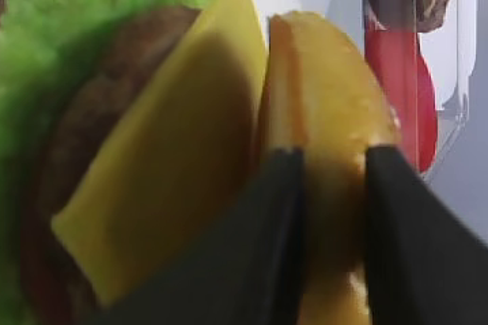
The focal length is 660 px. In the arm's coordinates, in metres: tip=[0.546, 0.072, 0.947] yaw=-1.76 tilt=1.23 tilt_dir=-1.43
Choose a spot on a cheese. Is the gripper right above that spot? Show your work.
Cheese: at (167, 166)
Going straight down, the gripper lands at: (154, 202)
Gap right in the image ≈ 0.004 m
Gap up in the image ≈ 0.008 m
Image right, in the arm's axes = (cos(yaw), sin(yaw)) = (cos(-1.76), sin(-1.76)) = (-0.188, -0.982)
Image up, in the arm's axes = (-sin(yaw), cos(yaw)) = (0.982, -0.188)
Move = gap right × image right + gap up × image up = 0.004 × (-0.188, -0.982) + 0.008 × (0.982, -0.188) = (0.007, -0.005) m
Target = tip + move = (0.546, 0.072) + (0.007, -0.005) = (0.553, 0.067) m
Distance to move = √(0.007² + (-0.005)²) = 0.009 m
Lined up (within 0.02 m)? 0.009 < 0.02, so yes
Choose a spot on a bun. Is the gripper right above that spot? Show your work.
Bun: at (325, 91)
Going straight down, the gripper lands at: (154, 202)
Gap right in the image ≈ 0.006 m
Gap up in the image ≈ 0.023 m
Image right, in the arm's axes = (cos(yaw), sin(yaw)) = (cos(-1.76), sin(-1.76)) = (-0.188, -0.982)
Image up, in the arm's axes = (-sin(yaw), cos(yaw)) = (0.982, -0.188)
Move = gap right × image right + gap up × image up = 0.006 × (-0.188, -0.982) + 0.023 × (0.982, -0.188) = (0.021, -0.010) m
Target = tip + move = (0.546, 0.072) + (0.021, -0.010) = (0.567, 0.062) m
Distance to move = √(0.021² + (-0.010)²) = 0.023 m
Lined up (within 0.02 m)? 0.023 ≥ 0.02, so no
